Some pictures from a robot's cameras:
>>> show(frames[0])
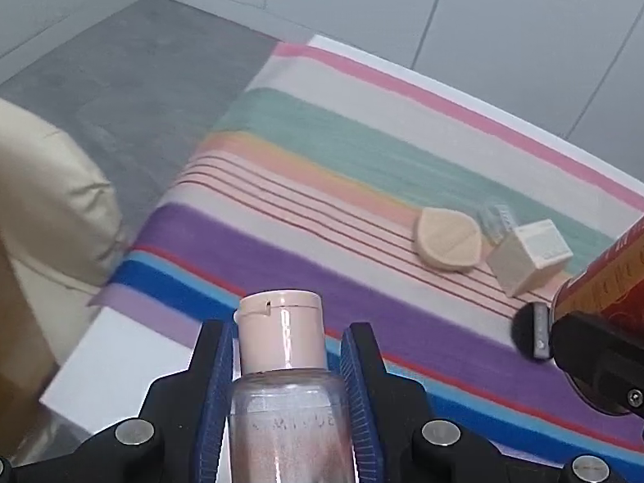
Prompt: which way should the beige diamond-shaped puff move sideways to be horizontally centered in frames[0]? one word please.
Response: left

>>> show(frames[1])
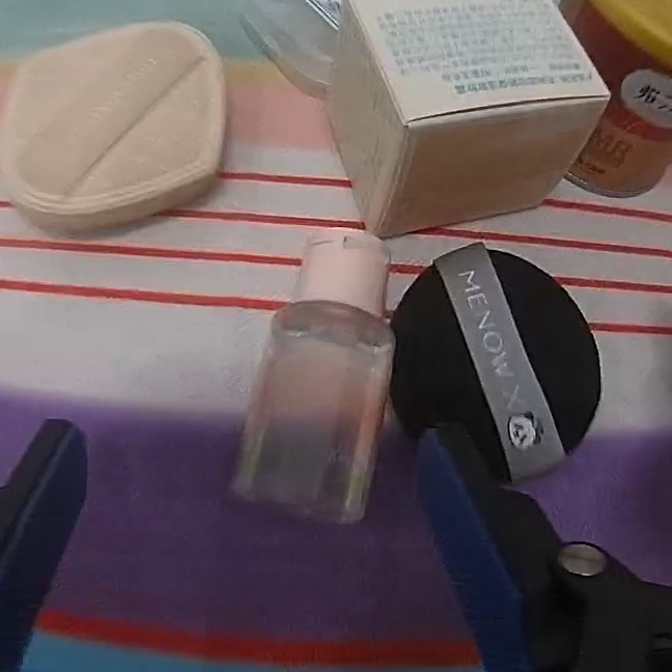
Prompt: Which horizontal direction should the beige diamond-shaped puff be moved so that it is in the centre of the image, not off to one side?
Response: right

